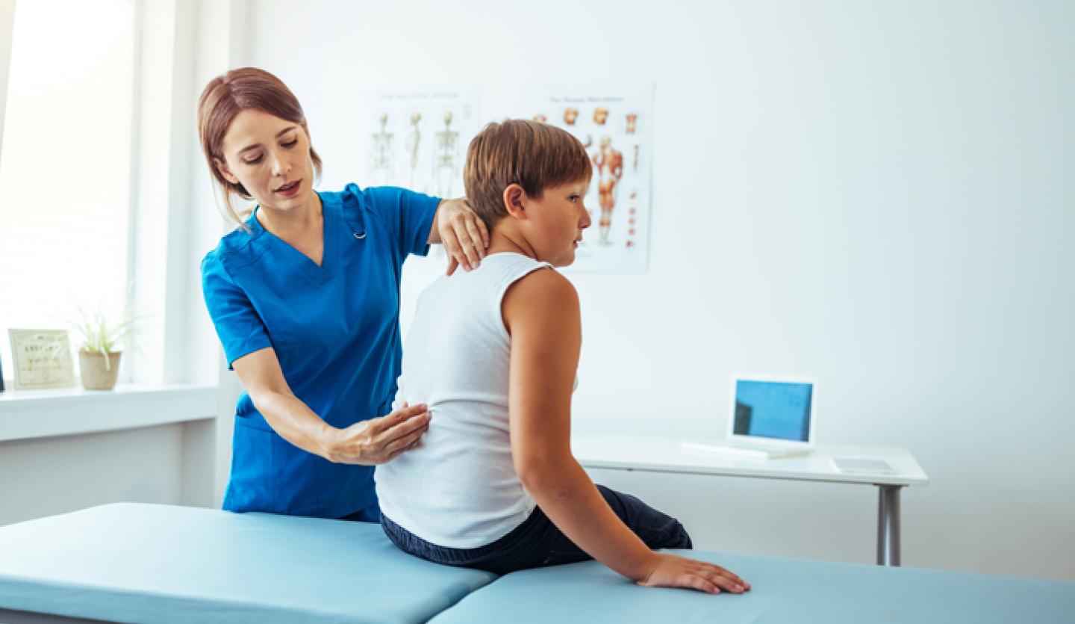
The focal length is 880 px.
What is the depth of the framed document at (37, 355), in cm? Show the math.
Opposite edges: (12, 360), (73, 360)
Actual span ≈ 19.4 cm
Span in pixels = 73 − 12 = 61 px
Distance from the camera = focal length × actual span ÷ span in pixels = 880 × 19.4 ÷ 61 = 279.9 cm
